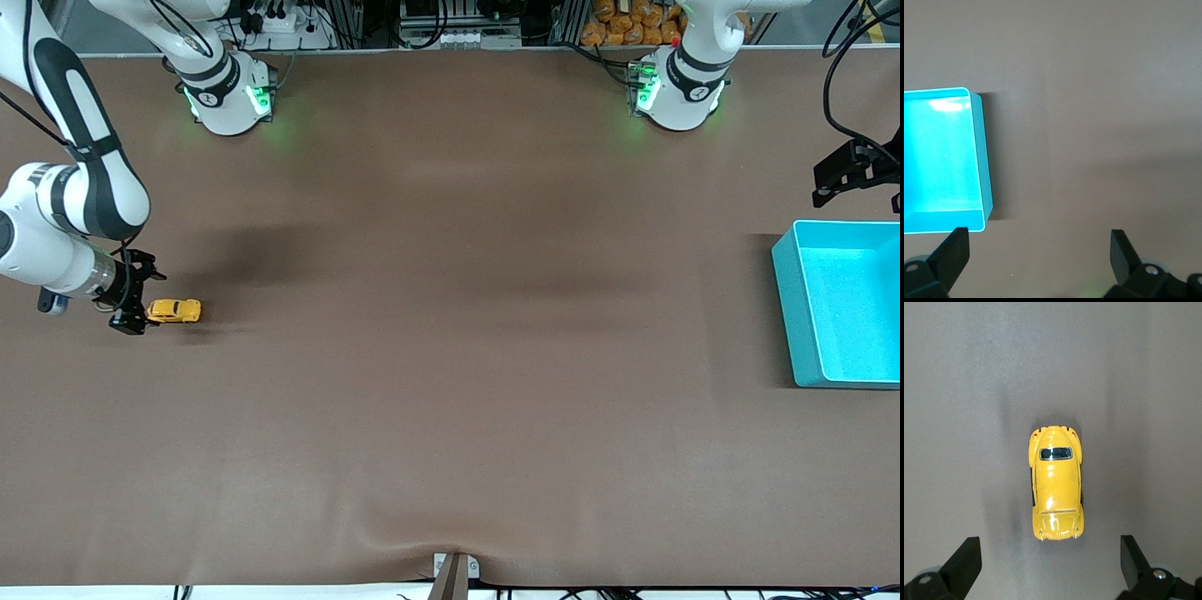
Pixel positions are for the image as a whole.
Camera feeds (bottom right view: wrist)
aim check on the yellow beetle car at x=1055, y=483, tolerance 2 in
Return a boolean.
True
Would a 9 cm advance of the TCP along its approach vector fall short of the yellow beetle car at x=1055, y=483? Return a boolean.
False
